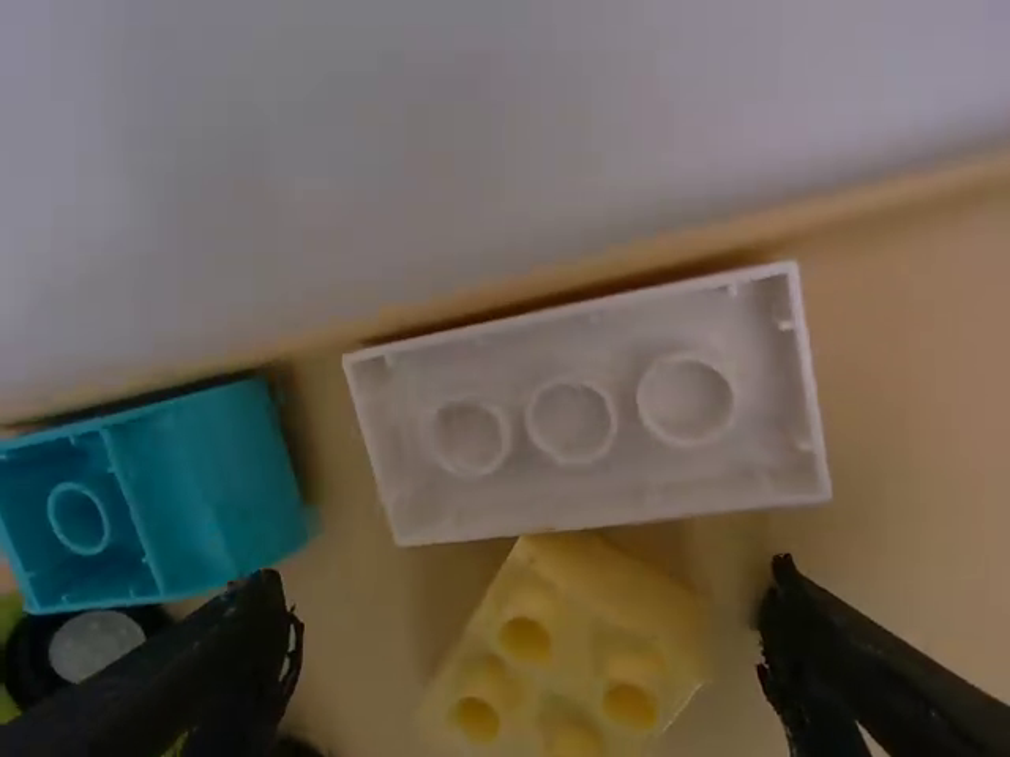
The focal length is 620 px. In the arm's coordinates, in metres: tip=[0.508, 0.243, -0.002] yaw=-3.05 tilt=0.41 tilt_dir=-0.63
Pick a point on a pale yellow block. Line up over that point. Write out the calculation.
Pale yellow block: at (579, 655)
Spot straight below the gripper: (521, 607)
Offset right in the image ≈ 0.011 m
Offset up in the image ≈ -0.003 m
Image right, in the arm's axes = (cos(yaw), sin(yaw)) = (cos(-3.05), sin(-3.05)) = (-0.996, -0.091)
Image up, in the arm's axes = (-sin(yaw), cos(yaw)) = (0.091, -0.996)
Move = offset right * image right + offset up * image up = 0.011 * (-0.996, -0.091) + (-0.003) * (0.091, -0.996) = (-0.011, 0.002) m
Goal = tip + move = (0.508, 0.243) + (-0.011, 0.002) = (0.497, 0.245) m
Length of the move = sqrt((-0.011)^2 + 0.002^2) = 0.011 m
Lined up before moving (within 0.02 m)? 0.011 < 0.02, so yes
